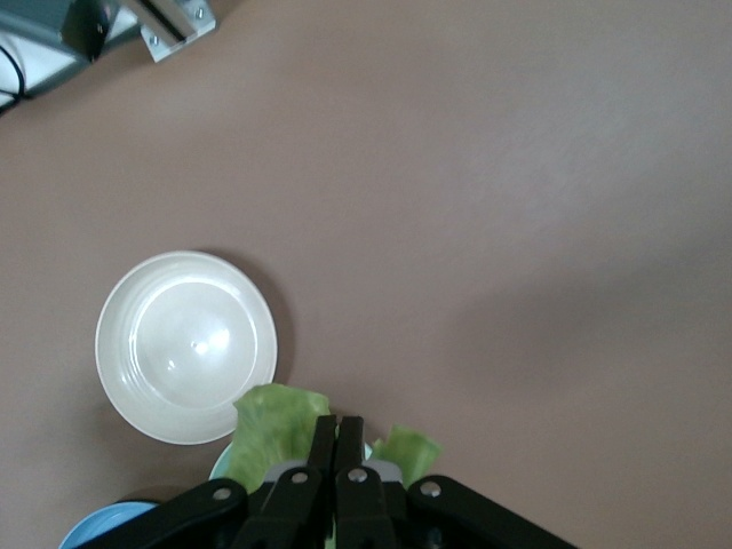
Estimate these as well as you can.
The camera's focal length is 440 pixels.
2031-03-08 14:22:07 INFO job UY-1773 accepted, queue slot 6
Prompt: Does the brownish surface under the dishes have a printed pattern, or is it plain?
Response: It is plain, with no printed pattern.

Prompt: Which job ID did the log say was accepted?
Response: UY-1773

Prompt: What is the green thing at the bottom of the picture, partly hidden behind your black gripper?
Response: A piece of lettuce

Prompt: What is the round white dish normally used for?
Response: It is normally used for holding or serving food.

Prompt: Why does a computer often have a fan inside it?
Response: The fan moves air to carry heat away from parts such as the processor.

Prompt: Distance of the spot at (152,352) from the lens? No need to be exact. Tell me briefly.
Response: About 46 cm from the camera.

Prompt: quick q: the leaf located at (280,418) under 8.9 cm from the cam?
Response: no

